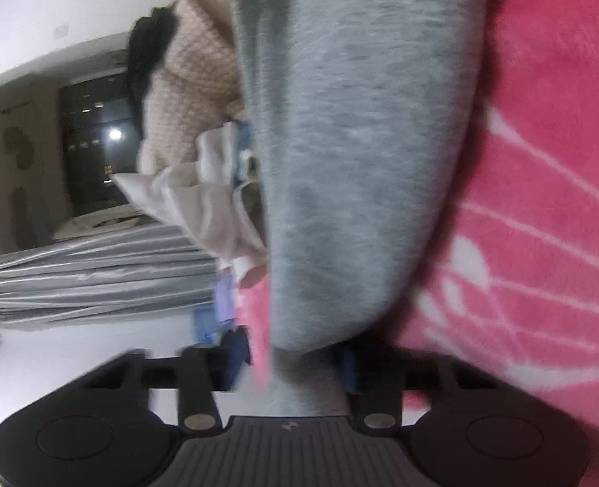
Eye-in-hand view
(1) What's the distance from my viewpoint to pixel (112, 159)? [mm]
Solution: approximately 2881 millimeters
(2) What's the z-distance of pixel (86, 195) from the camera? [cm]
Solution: approximately 287.1 centimeters
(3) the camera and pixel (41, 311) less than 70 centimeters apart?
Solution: no
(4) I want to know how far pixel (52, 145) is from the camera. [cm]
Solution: approximately 237.9 centimeters
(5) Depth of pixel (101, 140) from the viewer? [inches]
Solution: approximately 109.1 inches
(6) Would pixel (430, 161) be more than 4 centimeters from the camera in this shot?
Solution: yes
